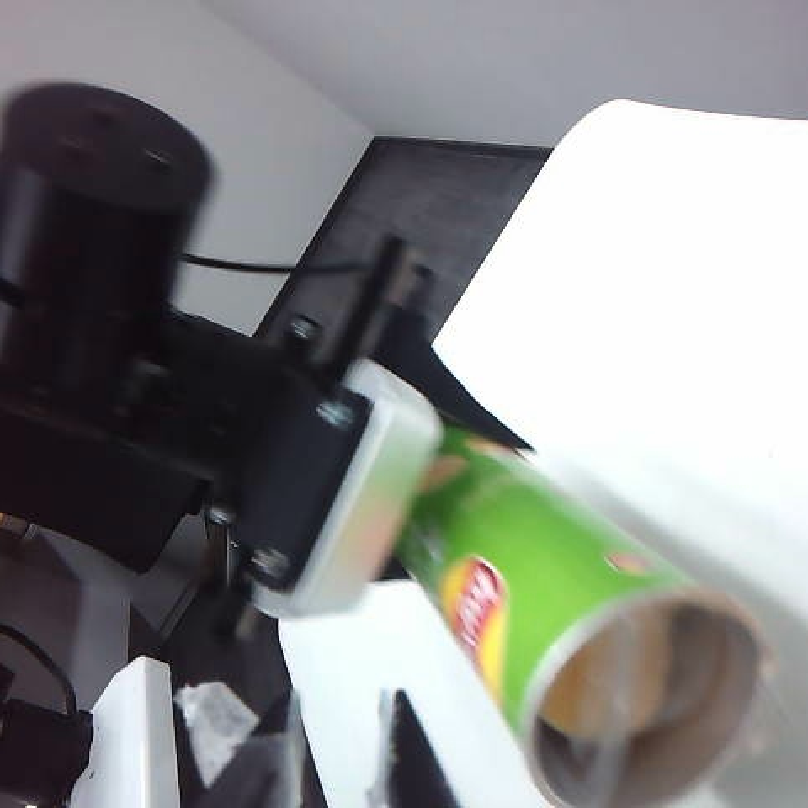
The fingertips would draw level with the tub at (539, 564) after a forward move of 0.099 metres.
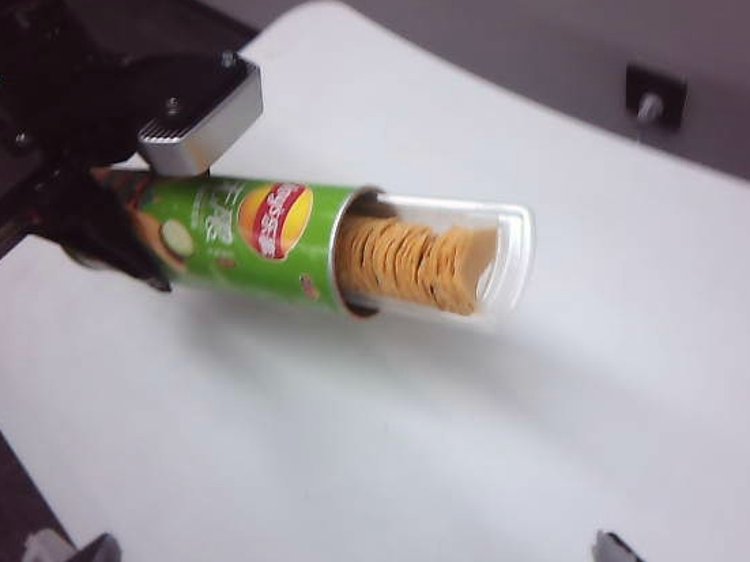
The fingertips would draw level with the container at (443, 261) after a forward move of 0.174 metres.
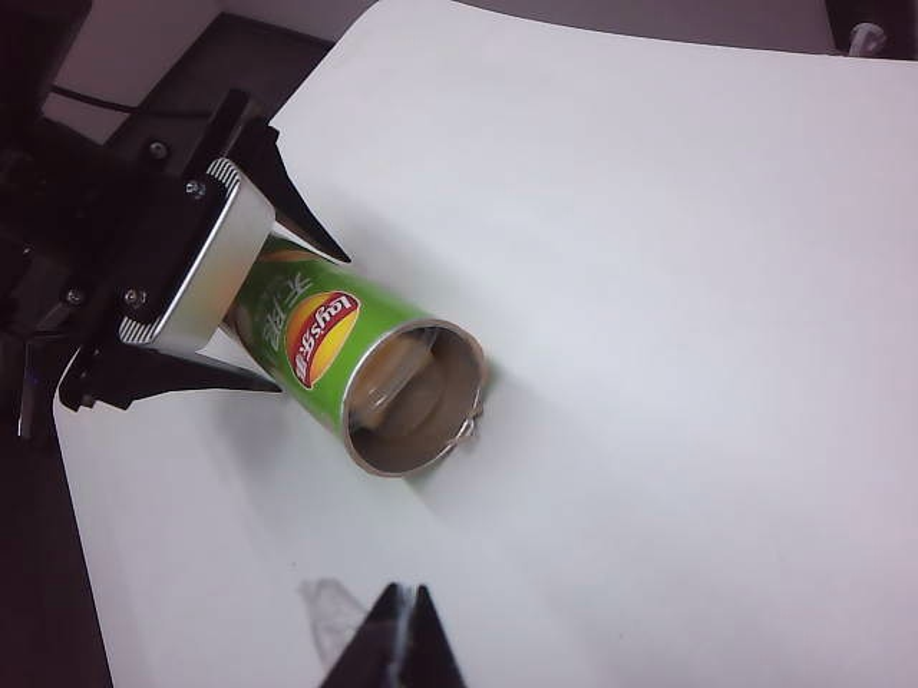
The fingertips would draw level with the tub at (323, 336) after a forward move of 0.158 metres.
